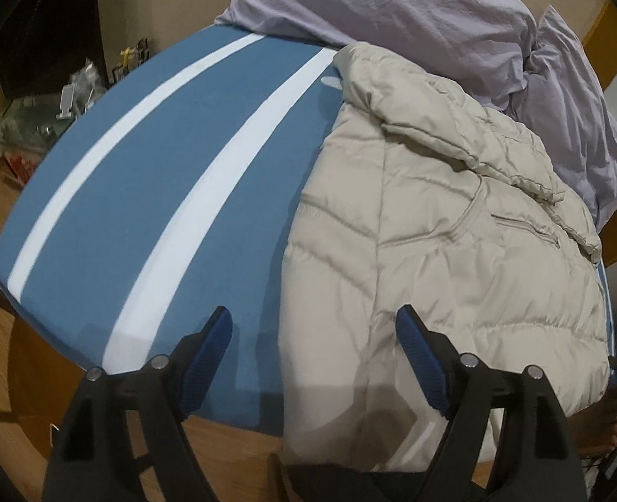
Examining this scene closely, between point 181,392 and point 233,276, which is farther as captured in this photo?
point 233,276

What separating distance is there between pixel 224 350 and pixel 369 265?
3.40 inches

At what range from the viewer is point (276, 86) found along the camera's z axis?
24.7 cm

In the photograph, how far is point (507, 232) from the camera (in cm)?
16.5

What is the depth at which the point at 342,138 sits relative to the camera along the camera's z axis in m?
0.195

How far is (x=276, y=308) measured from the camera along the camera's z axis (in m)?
0.146

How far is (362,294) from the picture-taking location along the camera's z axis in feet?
0.419

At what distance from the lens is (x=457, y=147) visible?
7.70 inches

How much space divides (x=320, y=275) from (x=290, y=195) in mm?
77

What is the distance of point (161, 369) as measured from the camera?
0.222 ft

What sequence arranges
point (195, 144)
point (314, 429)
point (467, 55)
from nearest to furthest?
point (314, 429) < point (195, 144) < point (467, 55)

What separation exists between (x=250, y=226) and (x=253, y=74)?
21.9 cm

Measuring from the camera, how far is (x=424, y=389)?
0.077 metres

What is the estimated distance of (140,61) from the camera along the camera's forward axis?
1.653 ft

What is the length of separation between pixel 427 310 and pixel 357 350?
0.167 ft

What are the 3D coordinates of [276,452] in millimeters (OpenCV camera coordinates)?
(-18, 111, 107)

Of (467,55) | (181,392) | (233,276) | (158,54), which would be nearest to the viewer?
(181,392)

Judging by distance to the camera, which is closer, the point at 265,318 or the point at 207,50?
the point at 265,318

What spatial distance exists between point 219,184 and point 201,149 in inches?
1.71

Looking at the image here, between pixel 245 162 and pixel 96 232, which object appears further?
pixel 245 162

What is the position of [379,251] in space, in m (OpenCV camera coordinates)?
(0.041, 0.000, 0.145)

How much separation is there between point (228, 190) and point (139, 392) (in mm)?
147

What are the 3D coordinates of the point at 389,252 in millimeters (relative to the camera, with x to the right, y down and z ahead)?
(48, 1, 145)
